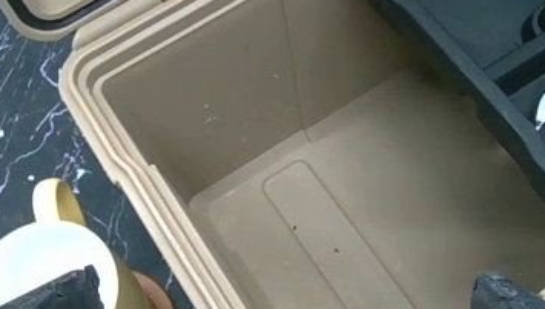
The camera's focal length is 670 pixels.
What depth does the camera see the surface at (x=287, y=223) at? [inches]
Somewhere near 18.1 in.
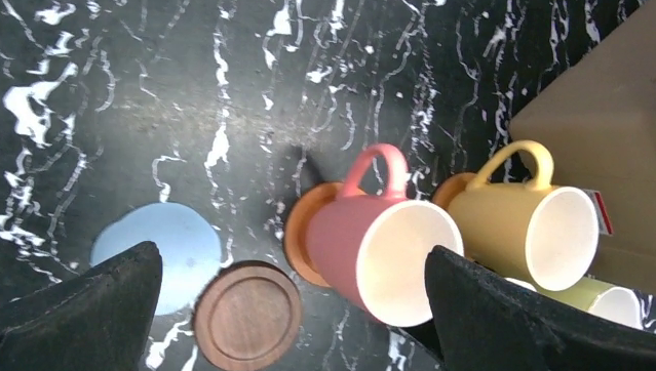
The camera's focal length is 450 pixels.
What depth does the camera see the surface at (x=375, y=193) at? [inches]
Somewhere near 15.7 in.
